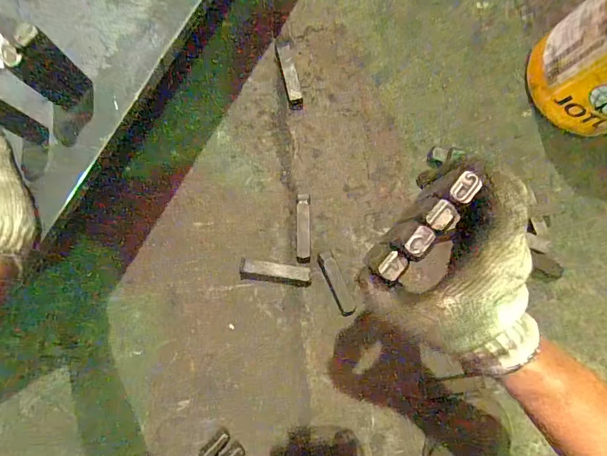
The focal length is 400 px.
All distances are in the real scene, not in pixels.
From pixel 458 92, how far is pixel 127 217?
0.494 m

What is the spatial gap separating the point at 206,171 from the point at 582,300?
56.1 centimetres

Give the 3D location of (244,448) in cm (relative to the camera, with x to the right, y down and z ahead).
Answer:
(-7.5, 28.4, 51.1)

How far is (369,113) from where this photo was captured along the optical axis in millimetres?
569

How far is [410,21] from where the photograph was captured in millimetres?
585

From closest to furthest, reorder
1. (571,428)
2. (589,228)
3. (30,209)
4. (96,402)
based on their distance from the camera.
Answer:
(571,428)
(30,209)
(96,402)
(589,228)

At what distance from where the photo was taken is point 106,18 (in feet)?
1.272

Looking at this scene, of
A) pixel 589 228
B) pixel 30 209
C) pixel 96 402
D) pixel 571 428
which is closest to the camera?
pixel 571 428

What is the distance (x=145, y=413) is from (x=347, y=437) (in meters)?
0.266

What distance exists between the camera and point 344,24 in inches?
22.61

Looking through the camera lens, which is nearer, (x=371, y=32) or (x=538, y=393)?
(x=538, y=393)

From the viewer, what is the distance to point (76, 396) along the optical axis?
1.678ft

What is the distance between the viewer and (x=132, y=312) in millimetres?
520

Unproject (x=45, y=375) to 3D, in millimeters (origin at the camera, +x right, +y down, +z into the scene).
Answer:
(-330, 189, 509)

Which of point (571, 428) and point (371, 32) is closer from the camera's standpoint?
point (571, 428)

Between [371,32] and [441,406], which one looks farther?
[371,32]

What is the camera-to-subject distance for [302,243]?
53.2 cm

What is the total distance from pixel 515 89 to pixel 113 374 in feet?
2.252

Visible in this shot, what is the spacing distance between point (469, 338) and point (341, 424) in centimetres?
33.0

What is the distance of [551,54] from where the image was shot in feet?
1.745

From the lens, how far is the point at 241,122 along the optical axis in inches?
21.58

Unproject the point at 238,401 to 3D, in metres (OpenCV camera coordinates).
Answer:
(-0.085, 0.227, 0.520)

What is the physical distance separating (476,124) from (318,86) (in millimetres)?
235
